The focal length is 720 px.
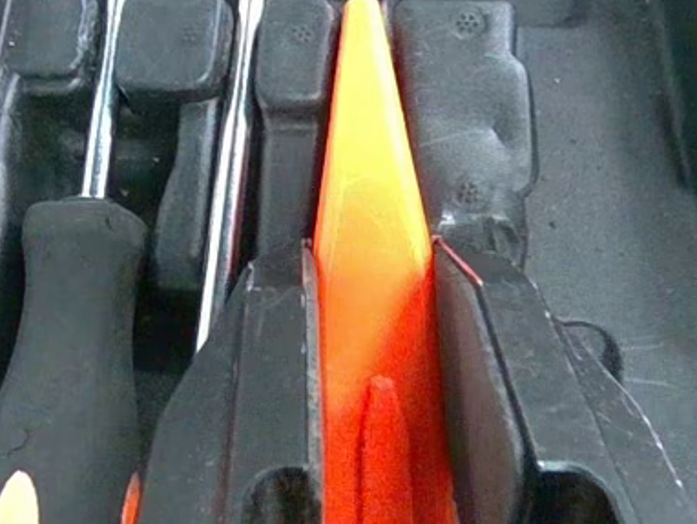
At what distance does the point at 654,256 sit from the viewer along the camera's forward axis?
11.4 cm

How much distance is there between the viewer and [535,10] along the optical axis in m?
0.125

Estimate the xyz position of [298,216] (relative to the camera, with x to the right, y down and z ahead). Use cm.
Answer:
(-0.7, -0.6, 9.9)

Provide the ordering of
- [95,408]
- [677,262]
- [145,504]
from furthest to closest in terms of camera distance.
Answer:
[677,262] → [95,408] → [145,504]

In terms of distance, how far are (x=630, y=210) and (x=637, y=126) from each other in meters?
0.015

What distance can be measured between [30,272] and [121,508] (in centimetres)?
3.2

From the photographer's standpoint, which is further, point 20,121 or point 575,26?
point 575,26

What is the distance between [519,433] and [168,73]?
0.070 metres

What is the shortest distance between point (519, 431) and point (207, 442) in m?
0.027

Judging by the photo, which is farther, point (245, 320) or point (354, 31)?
point (354, 31)

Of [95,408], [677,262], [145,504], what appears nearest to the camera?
[145,504]

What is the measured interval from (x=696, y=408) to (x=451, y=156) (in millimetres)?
52

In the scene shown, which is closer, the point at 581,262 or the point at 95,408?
the point at 95,408

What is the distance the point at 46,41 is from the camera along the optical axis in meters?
0.101

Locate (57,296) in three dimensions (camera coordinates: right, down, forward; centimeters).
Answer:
(-3.8, 0.4, 9.1)

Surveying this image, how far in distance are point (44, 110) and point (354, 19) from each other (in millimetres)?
47

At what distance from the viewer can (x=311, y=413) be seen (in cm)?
6.4

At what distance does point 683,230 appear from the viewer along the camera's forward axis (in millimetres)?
115

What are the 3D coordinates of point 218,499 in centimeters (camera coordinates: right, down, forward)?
(-1.0, 1.9, 5.7)

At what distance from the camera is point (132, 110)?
0.106m

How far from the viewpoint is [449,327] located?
8.4 cm

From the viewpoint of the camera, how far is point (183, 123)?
0.102 metres

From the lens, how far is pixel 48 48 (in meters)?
0.101
